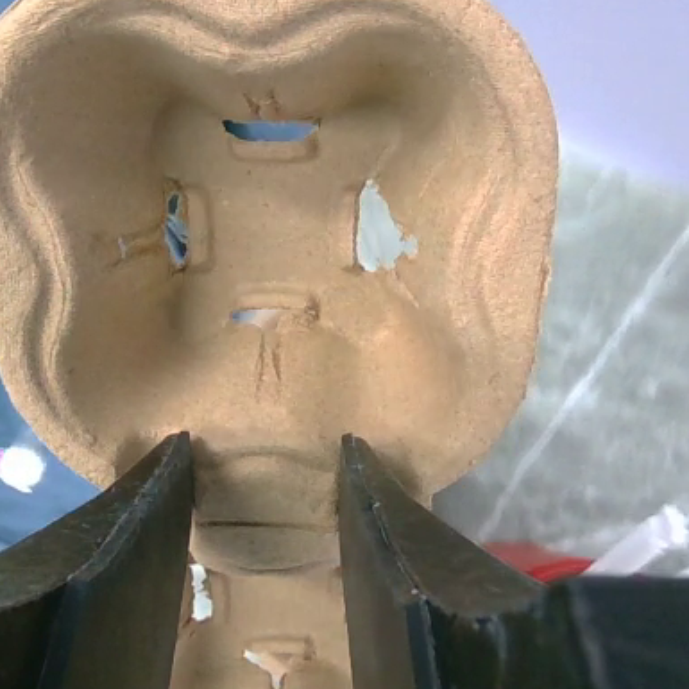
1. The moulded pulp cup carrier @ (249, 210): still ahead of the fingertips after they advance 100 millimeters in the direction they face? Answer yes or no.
No.
